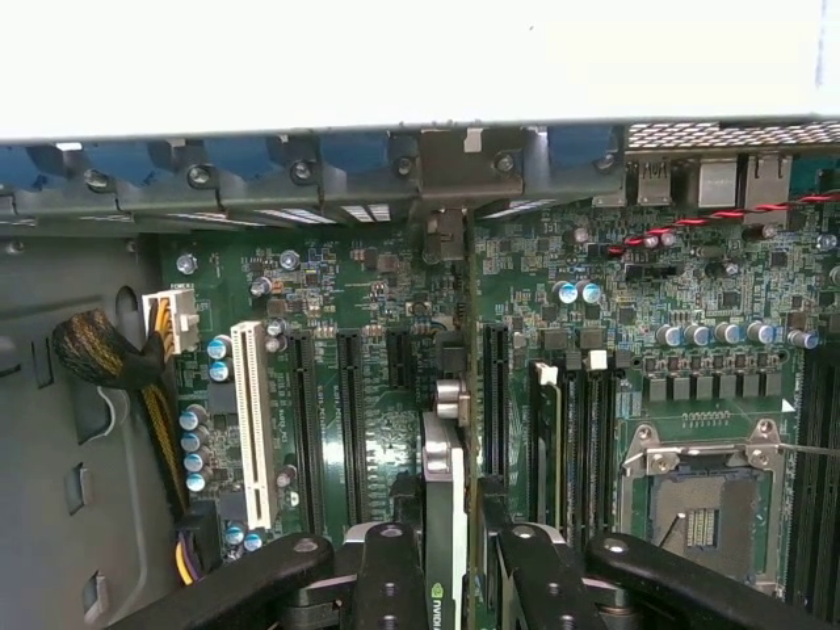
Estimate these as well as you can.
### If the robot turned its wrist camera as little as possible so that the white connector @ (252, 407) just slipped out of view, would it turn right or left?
right

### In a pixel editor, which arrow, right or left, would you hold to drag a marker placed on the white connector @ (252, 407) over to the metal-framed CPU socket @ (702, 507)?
right

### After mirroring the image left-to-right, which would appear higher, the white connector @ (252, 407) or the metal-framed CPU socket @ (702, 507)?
the white connector

